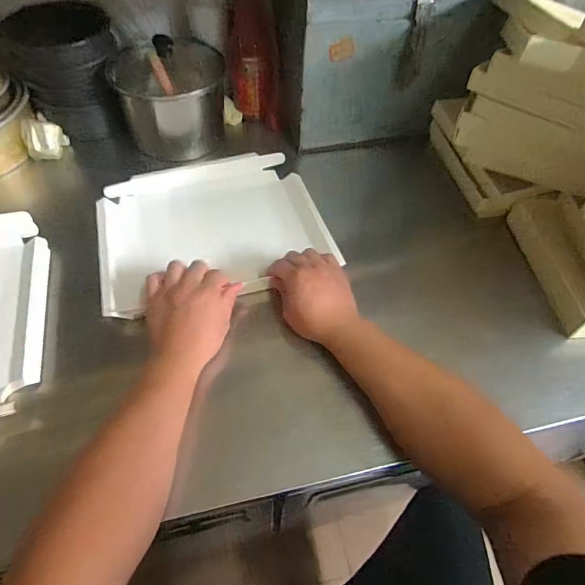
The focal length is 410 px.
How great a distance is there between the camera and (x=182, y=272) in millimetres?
511

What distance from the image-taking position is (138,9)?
0.709 meters

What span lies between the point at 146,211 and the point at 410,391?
0.473 meters

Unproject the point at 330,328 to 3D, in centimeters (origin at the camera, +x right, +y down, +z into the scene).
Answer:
(4.4, 4.2, 47.4)

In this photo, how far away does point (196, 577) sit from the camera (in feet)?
3.304

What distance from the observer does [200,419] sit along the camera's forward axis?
489 millimetres

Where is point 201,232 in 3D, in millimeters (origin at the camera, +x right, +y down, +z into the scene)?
(-143, -95, 654)

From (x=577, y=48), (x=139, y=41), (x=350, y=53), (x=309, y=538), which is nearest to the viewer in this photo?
(x=577, y=48)

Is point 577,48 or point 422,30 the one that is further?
point 422,30

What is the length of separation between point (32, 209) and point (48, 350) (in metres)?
0.370

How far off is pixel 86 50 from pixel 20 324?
47.2cm

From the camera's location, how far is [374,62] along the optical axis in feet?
2.126

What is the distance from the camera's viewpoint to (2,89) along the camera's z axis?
677 mm

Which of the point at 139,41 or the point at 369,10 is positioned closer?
the point at 369,10

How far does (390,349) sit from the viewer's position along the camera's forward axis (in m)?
0.438

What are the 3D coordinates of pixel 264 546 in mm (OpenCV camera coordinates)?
(-72, 646, 1051)

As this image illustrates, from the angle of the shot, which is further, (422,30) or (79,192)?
(79,192)

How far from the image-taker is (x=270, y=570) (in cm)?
103.7

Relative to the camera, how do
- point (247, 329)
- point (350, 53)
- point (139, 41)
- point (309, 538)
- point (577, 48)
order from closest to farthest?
point (577, 48) < point (247, 329) < point (350, 53) < point (139, 41) < point (309, 538)

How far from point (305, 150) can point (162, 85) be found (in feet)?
0.896

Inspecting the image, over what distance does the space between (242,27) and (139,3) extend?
0.183m

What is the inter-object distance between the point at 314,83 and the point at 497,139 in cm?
28.9

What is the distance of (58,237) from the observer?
791 millimetres
